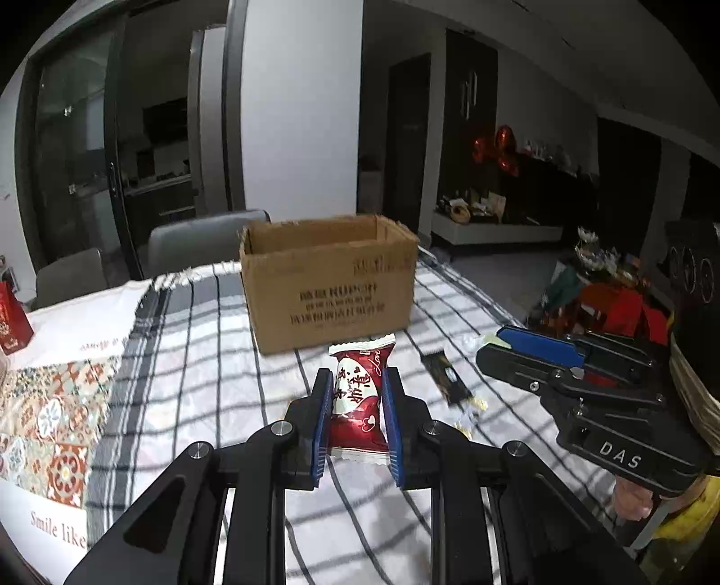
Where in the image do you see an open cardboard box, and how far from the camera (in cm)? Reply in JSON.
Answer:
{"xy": [331, 293], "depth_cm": 35.5}

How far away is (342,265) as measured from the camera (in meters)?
0.339

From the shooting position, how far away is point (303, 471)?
0.067 meters

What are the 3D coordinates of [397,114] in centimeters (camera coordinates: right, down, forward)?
(48.4, -227.5, 268.3)

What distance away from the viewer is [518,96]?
1.975 metres

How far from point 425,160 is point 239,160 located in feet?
6.573

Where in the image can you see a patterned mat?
(50,405)

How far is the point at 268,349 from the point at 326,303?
106mm

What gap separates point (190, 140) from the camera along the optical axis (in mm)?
1132

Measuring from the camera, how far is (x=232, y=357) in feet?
1.227

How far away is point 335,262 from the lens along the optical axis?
0.334 meters

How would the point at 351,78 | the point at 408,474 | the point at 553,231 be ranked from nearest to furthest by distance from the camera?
1. the point at 408,474
2. the point at 351,78
3. the point at 553,231

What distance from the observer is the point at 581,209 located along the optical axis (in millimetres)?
2794

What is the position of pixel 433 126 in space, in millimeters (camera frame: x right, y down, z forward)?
(735, -1731, 2184)

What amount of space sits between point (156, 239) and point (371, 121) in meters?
3.334

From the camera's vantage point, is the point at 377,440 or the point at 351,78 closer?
the point at 377,440

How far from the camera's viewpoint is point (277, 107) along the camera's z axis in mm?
1027

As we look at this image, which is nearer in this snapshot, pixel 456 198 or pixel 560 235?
pixel 456 198

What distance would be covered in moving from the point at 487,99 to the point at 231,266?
9.229 ft
